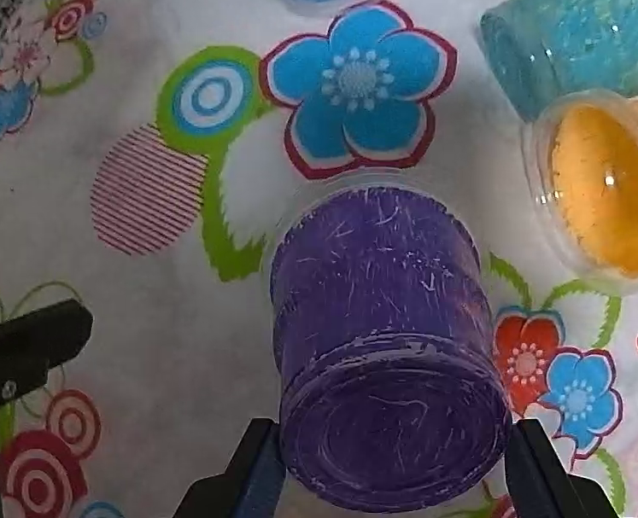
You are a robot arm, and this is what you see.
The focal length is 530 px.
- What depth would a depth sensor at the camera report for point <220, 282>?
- approximately 21.5 cm
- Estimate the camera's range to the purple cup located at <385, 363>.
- approximately 9.9 cm
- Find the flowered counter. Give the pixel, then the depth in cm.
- <245, 328>, 21.0 cm
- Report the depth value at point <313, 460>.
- approximately 11.0 cm
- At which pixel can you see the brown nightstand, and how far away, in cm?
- brown nightstand not found
